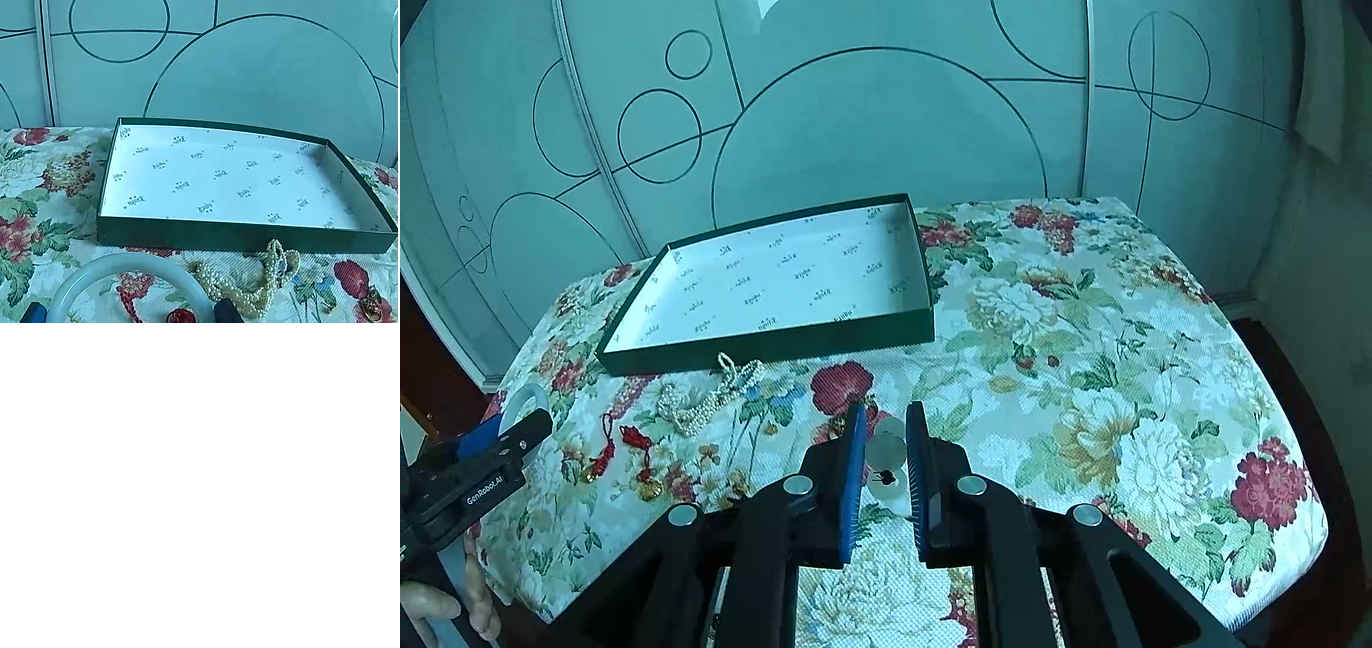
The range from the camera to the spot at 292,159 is 44.1 centimetres.
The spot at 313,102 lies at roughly 50.4 centimetres from the camera.
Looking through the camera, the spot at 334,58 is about 46.5 centimetres away.
